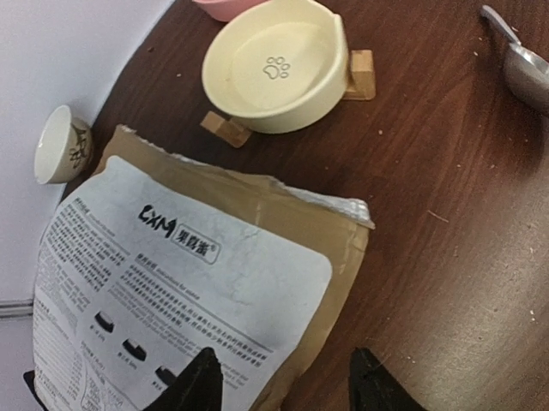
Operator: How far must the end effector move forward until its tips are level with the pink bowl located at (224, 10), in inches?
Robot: The approach-axis offset between the TCP and the pink bowl located at (224, 10) is 10.2 inches.
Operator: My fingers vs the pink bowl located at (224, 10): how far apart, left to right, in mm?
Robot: I need to move sideways to line up with the pink bowl located at (224, 10), and the move is 66 millimetres to the left.
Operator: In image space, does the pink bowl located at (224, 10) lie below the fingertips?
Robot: No.
